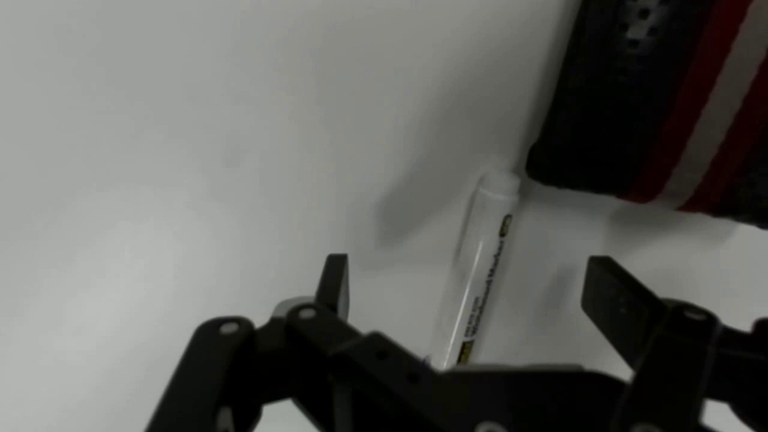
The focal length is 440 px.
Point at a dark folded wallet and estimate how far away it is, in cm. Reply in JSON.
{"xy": [630, 114], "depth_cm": 13.2}
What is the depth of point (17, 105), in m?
0.16
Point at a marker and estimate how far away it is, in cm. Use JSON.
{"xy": [480, 258], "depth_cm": 16.7}
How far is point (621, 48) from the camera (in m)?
0.13
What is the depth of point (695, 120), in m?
0.13
